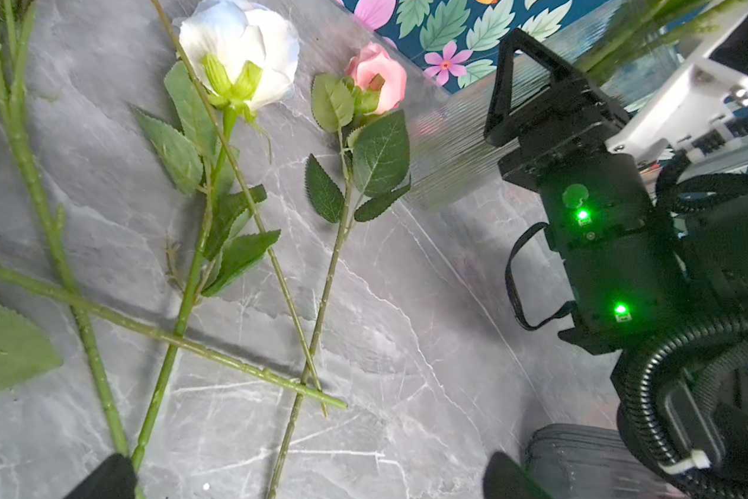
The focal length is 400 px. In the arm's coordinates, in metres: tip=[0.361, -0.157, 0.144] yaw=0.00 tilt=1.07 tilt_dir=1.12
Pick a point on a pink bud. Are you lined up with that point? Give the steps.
Pink bud: at (375, 68)
Where the gripper would land if lowered vertically: (148, 462)
Gap right in the picture ≈ 0.122 m
Gap up in the picture ≈ 0.275 m
Picture right, in the arm's axes = (cos(yaw), sin(yaw)) = (cos(0.00), sin(0.00)) = (1.000, 0.000)
Picture up, in the arm's axes = (-sin(yaw), cos(yaw)) = (0.000, 1.000)
Move = gap right × picture right + gap up × picture up = 0.122 × (1.000, 0.000) + 0.275 × (0.000, 1.000) = (0.122, 0.275) m
New position = tip + move = (0.361, -0.157) + (0.122, 0.275) = (0.483, 0.118) m
Length of the move = √(0.122² + 0.275²) = 0.301 m
Lined up (within 0.02 m)? 0.301 ≥ 0.02, so no
